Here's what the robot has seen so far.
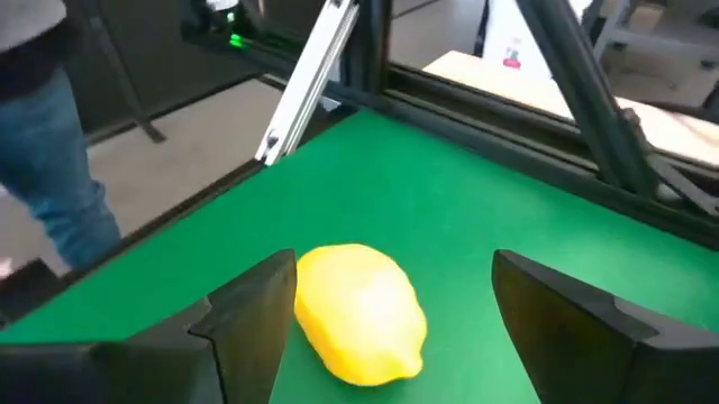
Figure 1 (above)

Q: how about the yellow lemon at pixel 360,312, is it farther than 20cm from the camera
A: no
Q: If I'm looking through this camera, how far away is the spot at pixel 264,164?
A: 28.4cm
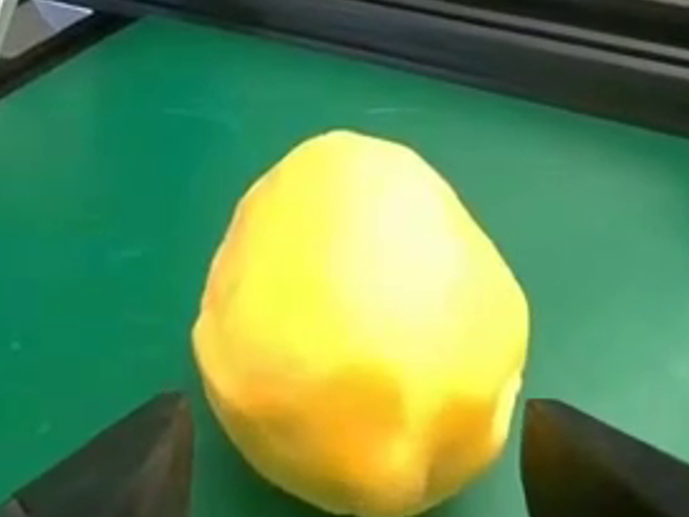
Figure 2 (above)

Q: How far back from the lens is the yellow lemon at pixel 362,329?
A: 10.7cm
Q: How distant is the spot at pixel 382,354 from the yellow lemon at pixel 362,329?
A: 0.4cm
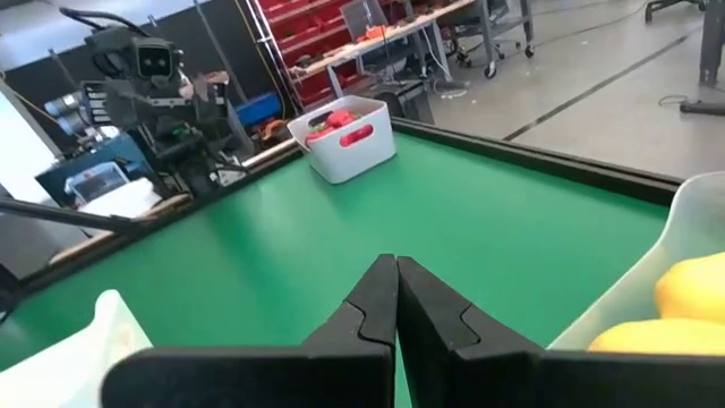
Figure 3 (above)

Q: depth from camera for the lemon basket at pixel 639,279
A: 19.5cm
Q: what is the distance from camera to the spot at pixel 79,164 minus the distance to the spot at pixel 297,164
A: 161.1cm
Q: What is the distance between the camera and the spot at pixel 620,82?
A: 252.8cm
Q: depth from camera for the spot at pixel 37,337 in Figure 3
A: 49.6cm
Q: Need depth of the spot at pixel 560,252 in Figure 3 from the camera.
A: 30.2cm
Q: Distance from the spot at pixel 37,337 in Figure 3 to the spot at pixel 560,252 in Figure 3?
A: 65.2cm
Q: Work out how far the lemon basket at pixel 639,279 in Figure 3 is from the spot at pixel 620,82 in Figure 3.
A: 298.2cm
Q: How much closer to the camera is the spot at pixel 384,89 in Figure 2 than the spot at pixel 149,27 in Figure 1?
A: 146.4cm
